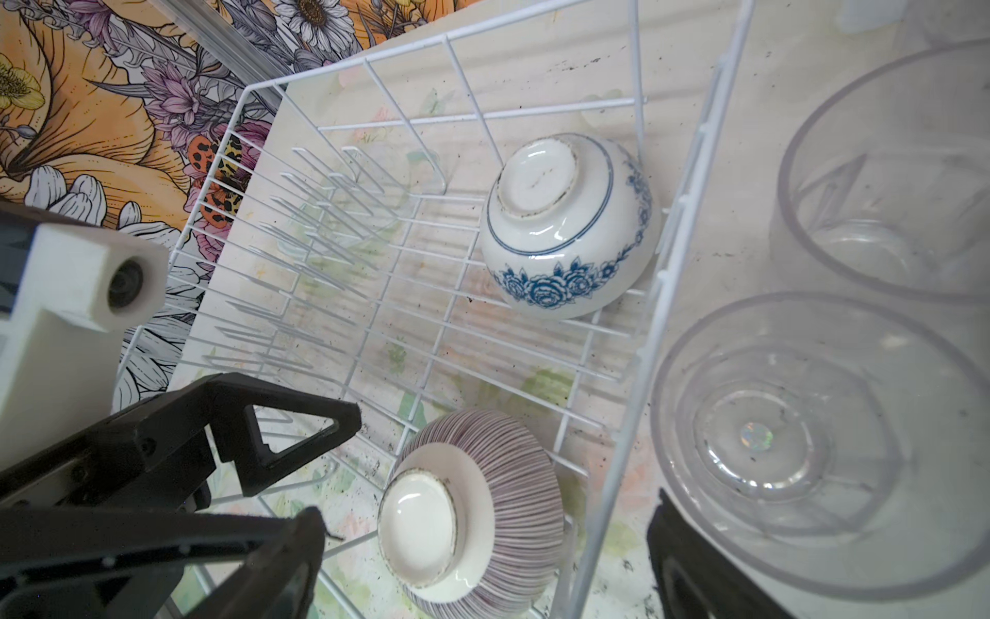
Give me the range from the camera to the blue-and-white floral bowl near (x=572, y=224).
0.179m

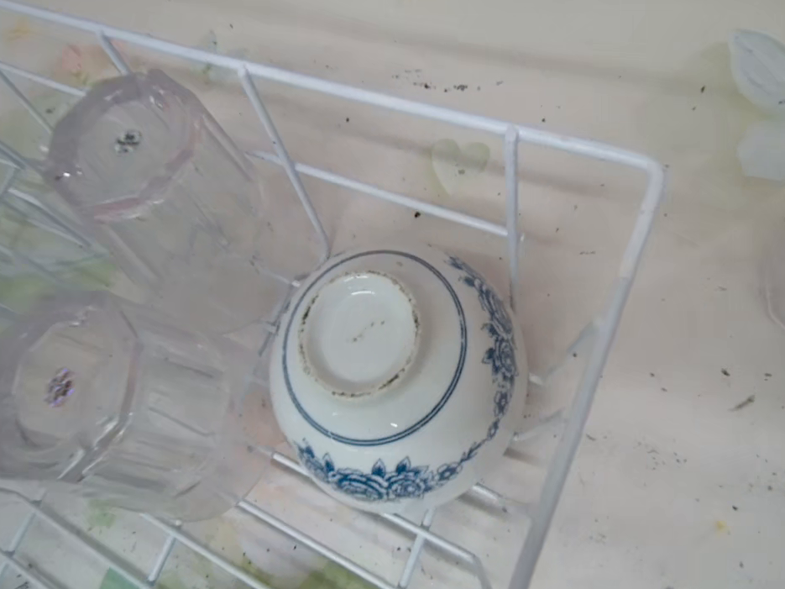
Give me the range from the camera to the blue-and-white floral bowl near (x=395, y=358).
0.205m

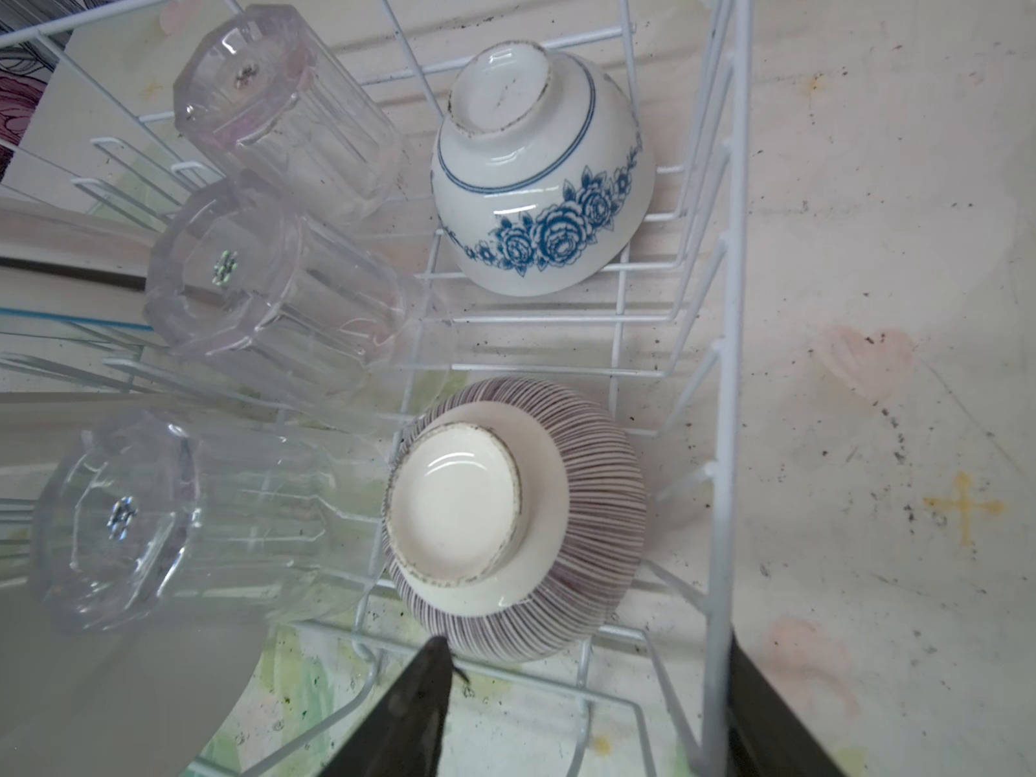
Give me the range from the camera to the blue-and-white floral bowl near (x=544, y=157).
0.177m

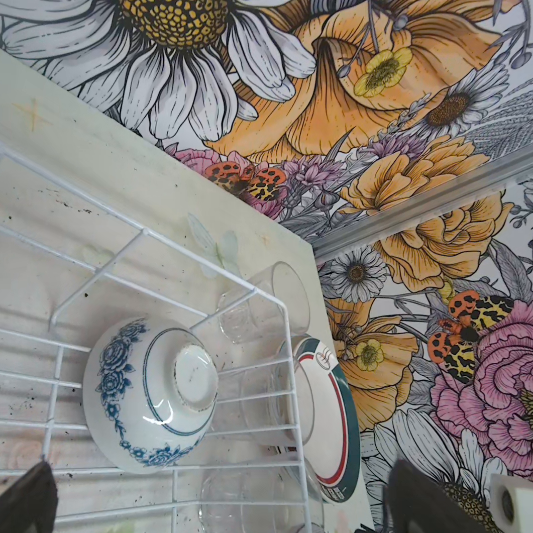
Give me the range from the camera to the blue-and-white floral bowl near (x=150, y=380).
0.226m

